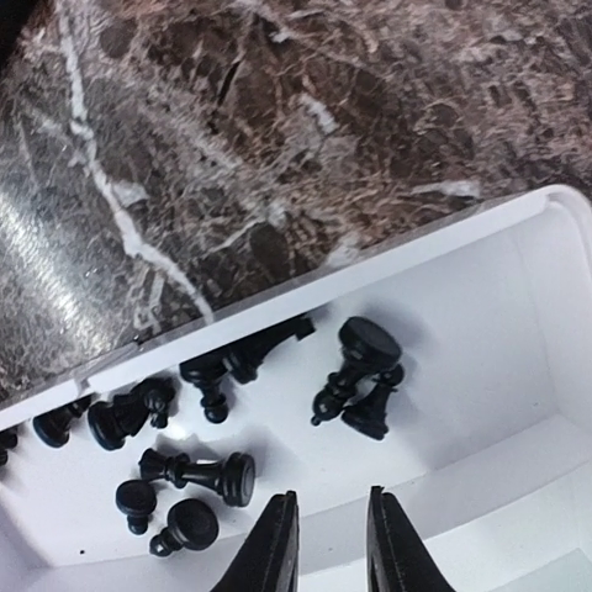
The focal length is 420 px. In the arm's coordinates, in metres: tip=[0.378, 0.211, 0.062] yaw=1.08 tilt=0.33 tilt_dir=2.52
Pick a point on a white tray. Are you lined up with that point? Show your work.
White tray: pixel (506, 455)
Spot straight below the gripper: (327, 436)
Gap right in the picture ~ 0.061 m
Gap up in the picture ~ -0.008 m
Picture right, in the arm's axes = (cos(yaw), sin(yaw)) = (cos(1.08), sin(1.08)) = (0.471, 0.882)
Picture up, in the arm's axes = (-sin(yaw), cos(yaw)) = (-0.882, 0.471)
Move = gap right * picture right + gap up * picture up = 0.061 * (0.471, 0.882) + (-0.008) * (-0.882, 0.471) = (0.036, 0.050) m
Goal = tip + move = (0.378, 0.211) + (0.036, 0.050) = (0.414, 0.261) m
Length of the move = sqrt(0.036**2 + 0.050**2) = 0.062 m
Lined up (within 0.02 m)? 0.062 >= 0.02, so no
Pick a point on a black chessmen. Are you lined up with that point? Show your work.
Black chessmen: pixel (193, 527)
Spot straight below the gripper: (327, 436)
Gap right in the picture ~ -0.048 m
Gap up in the picture ~ -0.033 m
Picture right, in the arm's axes = (cos(yaw), sin(yaw)) = (cos(1.08), sin(1.08)) = (0.471, 0.882)
Picture up, in the arm's axes = (-sin(yaw), cos(yaw)) = (-0.882, 0.471)
Move = gap right * picture right + gap up * picture up = -0.048 * (0.471, 0.882) + (-0.033) * (-0.882, 0.471) = (0.006, -0.058) m
Goal = tip + move = (0.378, 0.211) + (0.006, -0.058) = (0.384, 0.153) m
Length of the move = sqrt(0.006**2 + (-0.058)**2) = 0.058 m
Lined up (within 0.02 m)? 0.058 >= 0.02, so no
